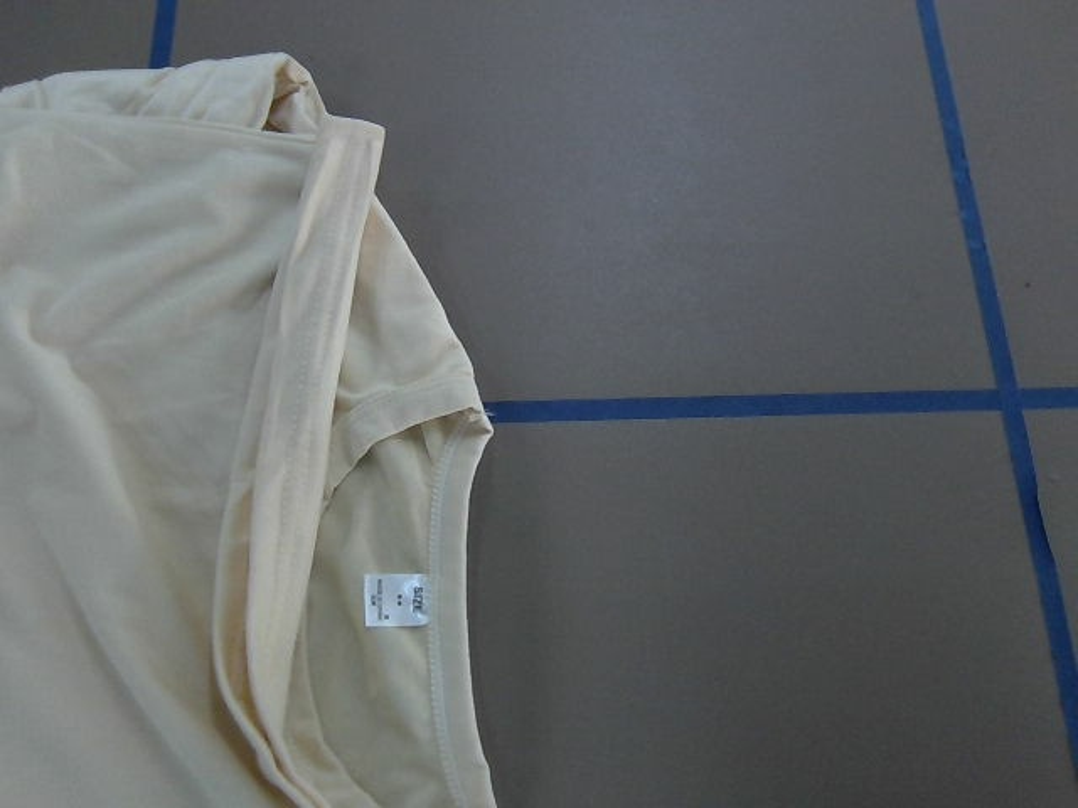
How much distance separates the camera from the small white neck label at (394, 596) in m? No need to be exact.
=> 0.31m
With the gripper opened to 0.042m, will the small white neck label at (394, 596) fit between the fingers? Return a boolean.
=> true
